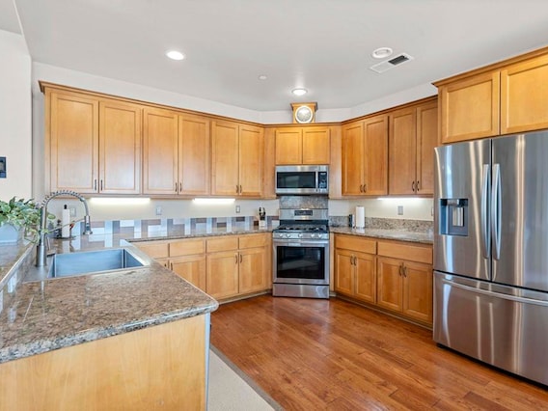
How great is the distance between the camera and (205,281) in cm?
357

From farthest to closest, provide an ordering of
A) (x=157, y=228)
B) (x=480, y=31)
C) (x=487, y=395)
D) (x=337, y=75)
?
(x=157, y=228)
(x=337, y=75)
(x=480, y=31)
(x=487, y=395)

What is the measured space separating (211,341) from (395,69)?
10.6ft

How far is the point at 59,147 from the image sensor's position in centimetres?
297

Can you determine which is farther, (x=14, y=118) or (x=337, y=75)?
(x=337, y=75)

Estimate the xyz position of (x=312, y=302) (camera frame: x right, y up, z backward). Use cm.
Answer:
(49, -122, -375)

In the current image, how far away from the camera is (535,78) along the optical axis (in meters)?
2.08

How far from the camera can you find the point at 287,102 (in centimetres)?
412

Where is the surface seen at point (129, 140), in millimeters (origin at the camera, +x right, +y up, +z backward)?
(-1554, 706, -3318)

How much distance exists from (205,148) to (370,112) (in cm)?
224

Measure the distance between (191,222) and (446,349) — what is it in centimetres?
318

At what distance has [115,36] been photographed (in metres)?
2.53

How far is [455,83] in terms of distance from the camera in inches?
99.6

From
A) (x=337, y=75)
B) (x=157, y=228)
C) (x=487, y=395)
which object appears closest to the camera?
(x=487, y=395)

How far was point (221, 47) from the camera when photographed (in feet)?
8.72

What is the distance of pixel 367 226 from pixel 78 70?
386cm

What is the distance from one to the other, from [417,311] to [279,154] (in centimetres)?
260

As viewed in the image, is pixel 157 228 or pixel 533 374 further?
pixel 157 228

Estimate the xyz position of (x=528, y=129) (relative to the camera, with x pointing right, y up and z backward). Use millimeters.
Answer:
(1864, 555, -2108)

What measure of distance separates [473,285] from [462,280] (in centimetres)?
8

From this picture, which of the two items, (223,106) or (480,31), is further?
(223,106)

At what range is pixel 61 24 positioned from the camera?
2390mm

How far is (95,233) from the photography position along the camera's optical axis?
331 centimetres
